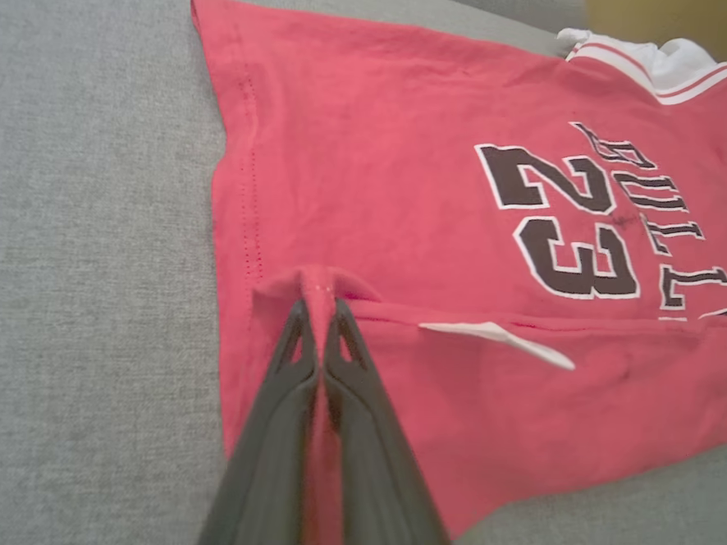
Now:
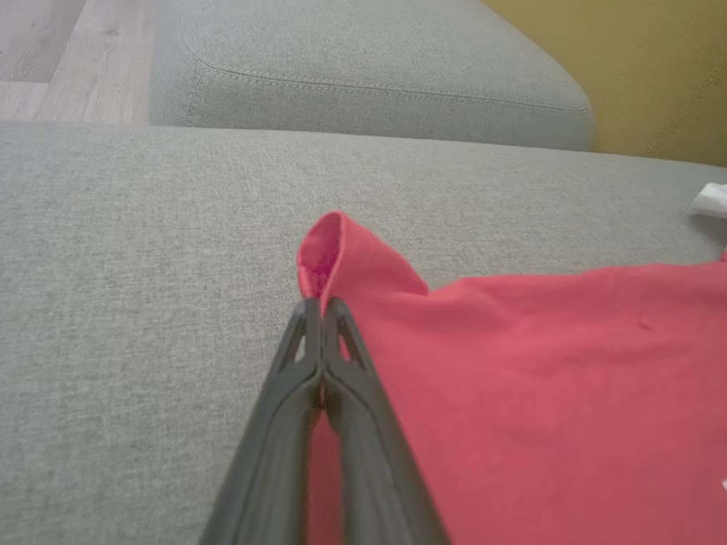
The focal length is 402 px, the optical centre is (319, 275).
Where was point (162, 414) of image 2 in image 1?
[163, 77]
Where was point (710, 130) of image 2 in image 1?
hidden
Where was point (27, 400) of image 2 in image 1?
[80, 53]
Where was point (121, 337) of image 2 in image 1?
[140, 36]
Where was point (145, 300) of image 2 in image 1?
[157, 21]
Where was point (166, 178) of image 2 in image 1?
out of view
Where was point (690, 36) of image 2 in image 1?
out of view
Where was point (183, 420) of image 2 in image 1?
[176, 83]
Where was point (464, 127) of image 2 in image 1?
out of view
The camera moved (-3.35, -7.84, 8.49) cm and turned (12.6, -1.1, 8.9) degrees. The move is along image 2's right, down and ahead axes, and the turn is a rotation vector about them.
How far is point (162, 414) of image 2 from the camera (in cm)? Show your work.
Match in image 1: (163, 77)
Lens distortion: small
Without the rotation = (163, 77) rotated by (-12.6, 1.1, -8.9) degrees = (163, 201)
Disparity in y = 201 − 414 = -213 px
Pixels from centre = 201 − 275 = -74 px
Depth = (focal length × move down − pixels from centre × move ahead) / disparity = (402 × (-7.84) − (-74) × 8.49) / (-213) = (-3151.68 − (-628.26)) / (-213) = -2523.42 / (-213) = 11.8 cm
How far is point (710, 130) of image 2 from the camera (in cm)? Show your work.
Match in image 1: hidden, so can't triangulate
Estimated depth ≈ 50.1 cm
